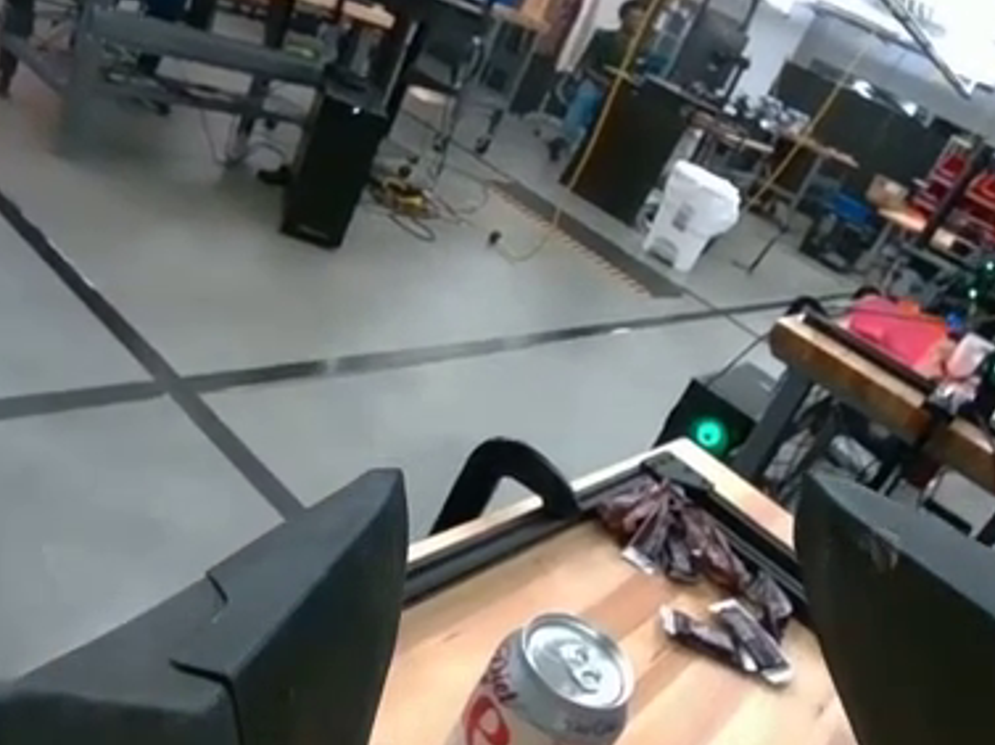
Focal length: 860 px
> To get the tool pointing straight at the silver can, which way do I go and by how much (cm)? Roughly is fine.
Correction is 1 cm left and 20 cm down.
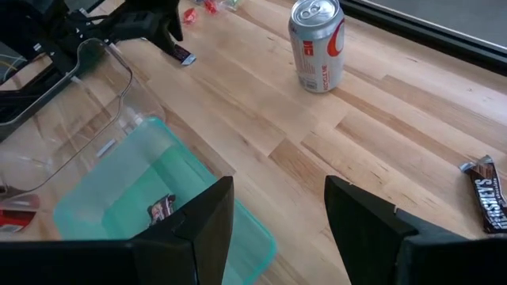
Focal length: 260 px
> To get the tool pointing straight at the can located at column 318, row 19, which way do I go and by how much (cm)? Roughly is fine.
Correction is 5 cm right and 8 cm up.
